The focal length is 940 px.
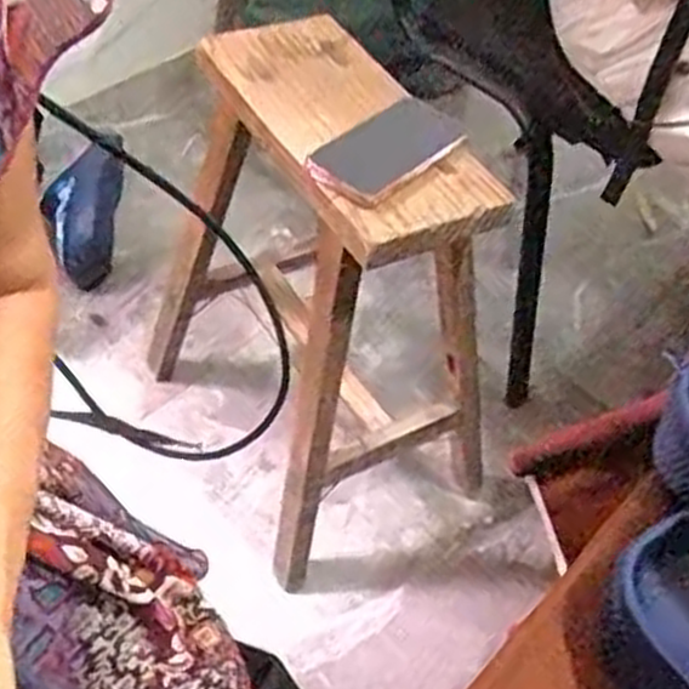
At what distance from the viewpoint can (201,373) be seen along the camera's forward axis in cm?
135.3

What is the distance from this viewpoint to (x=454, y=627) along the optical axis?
1.121m

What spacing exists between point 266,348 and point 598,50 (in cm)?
60.7

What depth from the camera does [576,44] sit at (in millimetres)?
1156

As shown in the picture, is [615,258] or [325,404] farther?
[615,258]

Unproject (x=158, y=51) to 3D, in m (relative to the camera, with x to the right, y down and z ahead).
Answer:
(-0.402, -0.631, 2.014)

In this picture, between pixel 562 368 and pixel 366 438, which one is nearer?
pixel 366 438

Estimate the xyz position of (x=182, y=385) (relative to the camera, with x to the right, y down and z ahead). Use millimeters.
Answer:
(-233, 59, 1343)

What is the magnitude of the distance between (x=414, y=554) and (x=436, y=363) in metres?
0.336

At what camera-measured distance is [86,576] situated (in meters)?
0.453

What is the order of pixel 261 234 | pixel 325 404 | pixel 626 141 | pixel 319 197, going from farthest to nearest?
pixel 261 234 → pixel 626 141 → pixel 325 404 → pixel 319 197

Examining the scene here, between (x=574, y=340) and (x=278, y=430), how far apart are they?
1.715ft

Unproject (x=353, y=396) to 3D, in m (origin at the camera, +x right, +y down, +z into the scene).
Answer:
(0.011, 0.063, 1.134)

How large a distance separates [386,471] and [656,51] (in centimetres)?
61.7

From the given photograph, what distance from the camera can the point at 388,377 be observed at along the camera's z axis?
4.758 ft

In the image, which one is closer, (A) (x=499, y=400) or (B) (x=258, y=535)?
(B) (x=258, y=535)

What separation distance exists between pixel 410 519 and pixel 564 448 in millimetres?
657

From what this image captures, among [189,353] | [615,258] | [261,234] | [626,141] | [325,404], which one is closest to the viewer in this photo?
[325,404]

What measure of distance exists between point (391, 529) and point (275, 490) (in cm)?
16.1

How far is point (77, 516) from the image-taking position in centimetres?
47.9

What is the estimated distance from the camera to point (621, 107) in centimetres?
109.5

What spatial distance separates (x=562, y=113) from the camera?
3.909 ft

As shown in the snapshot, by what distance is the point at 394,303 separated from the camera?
1.516 meters
